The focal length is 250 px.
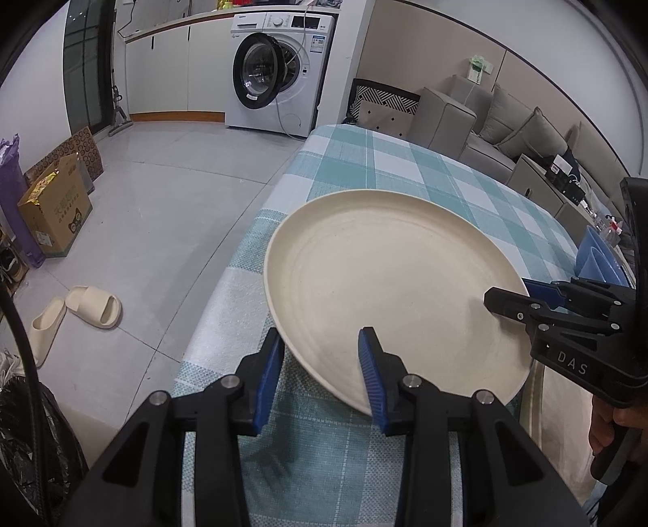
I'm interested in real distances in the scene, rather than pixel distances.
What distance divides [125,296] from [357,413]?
0.772m

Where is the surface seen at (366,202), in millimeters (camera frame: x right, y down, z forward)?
(38, -58, 205)

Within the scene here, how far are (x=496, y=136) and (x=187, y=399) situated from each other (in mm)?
1957

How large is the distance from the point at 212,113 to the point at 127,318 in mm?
1602

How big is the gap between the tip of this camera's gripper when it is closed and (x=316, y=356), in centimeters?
1.3

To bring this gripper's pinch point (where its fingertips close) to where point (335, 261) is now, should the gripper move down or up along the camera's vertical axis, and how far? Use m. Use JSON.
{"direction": "up", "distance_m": 0.040}

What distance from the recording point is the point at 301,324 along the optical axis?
0.440 ft

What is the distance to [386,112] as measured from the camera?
1.625 metres

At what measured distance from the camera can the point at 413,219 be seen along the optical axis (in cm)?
21.1

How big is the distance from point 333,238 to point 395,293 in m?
0.060

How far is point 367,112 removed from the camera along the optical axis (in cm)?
166.3

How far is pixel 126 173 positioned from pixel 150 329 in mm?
1024

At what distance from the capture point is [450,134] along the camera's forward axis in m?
1.004

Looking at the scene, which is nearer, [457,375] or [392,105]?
[457,375]

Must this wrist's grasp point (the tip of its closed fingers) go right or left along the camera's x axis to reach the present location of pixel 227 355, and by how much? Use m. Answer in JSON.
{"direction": "left", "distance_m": 0.055}

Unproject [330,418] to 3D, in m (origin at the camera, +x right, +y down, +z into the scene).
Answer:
(0.005, 0.083, 0.120)

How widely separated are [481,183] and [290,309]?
0.465 m

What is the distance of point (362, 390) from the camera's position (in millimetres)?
114

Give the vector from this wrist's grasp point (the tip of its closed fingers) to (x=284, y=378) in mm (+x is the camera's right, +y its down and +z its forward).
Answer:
(-21, 27, 1)

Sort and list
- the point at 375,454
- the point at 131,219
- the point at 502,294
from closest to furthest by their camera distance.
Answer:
the point at 375,454
the point at 502,294
the point at 131,219

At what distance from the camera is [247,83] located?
3.674ft

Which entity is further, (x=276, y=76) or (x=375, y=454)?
(x=276, y=76)

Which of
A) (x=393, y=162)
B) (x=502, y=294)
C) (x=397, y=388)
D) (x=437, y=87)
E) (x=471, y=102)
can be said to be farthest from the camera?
(x=437, y=87)

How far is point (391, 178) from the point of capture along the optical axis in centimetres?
31.2

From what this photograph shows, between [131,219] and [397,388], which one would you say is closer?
[397,388]

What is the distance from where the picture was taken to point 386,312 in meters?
0.155

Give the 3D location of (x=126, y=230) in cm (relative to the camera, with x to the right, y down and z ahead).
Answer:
(-76.8, -15.4, 74.3)
